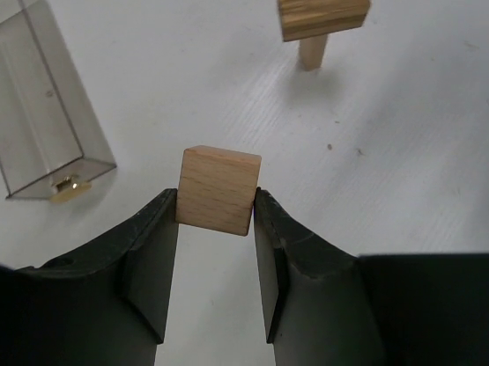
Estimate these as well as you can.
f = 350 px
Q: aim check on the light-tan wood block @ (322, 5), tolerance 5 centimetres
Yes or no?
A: no
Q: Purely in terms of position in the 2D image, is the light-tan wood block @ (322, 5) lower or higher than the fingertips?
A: Higher.
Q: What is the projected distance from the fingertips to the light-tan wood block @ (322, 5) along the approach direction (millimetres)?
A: Approx. 146 millimetres.
